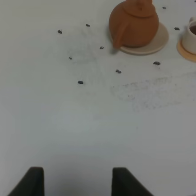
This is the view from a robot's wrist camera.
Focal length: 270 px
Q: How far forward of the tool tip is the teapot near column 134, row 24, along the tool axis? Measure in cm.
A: Approximately 38.5 cm.
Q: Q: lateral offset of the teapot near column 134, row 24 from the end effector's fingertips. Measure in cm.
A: Right 10.4 cm.
